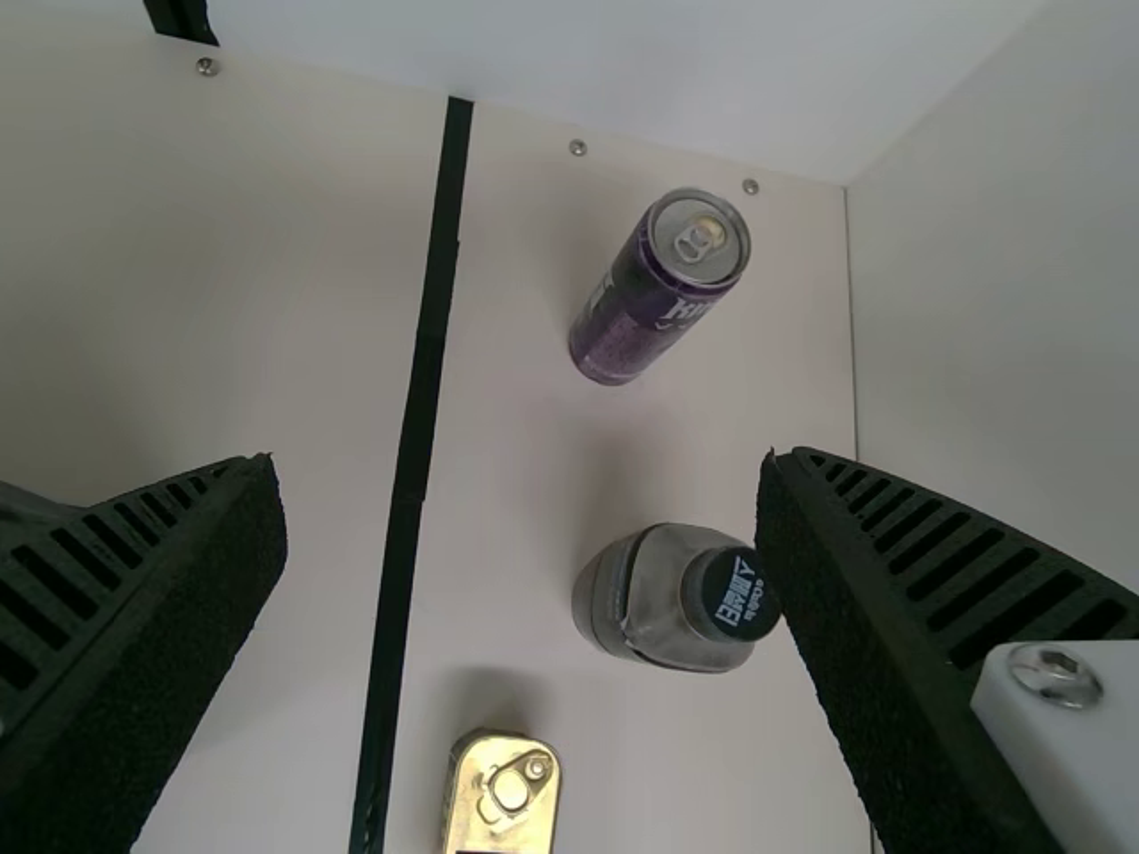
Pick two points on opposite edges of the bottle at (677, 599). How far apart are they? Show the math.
Real size ≈ 6.5 cm
Edges: (663, 667), (693, 526)
Size in pixels = √((693 - 663)² + (667 - 526)²) = 144 px
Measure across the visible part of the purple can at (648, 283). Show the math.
Real size ≈ 5.2 cm
Edges: (615, 262), (698, 316)
Size in pixels = √((698 - 615)² + (316 - 262)²) = 99 px
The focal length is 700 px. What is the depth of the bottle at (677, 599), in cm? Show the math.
Depth = focal length × real size / size in pixels = 700 × 6.5 / 144 = 31.6 cm
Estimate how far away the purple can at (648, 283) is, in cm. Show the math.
Depth = focal length × real size / size in pixels = 700 × 5.2 / 99 = 36.8 cm
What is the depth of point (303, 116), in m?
0.47
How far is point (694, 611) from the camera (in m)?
0.28
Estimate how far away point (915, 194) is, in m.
0.49
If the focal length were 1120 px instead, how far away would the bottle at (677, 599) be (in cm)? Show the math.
Depth = focal length × real size / size in pixels = 1120 × 6.5 / 144 = 50.6 cm
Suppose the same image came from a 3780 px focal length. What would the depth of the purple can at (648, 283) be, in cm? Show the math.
Depth = focal length × real size / size in pixels = 3780 × 5.2 / 99 = 198.5 cm
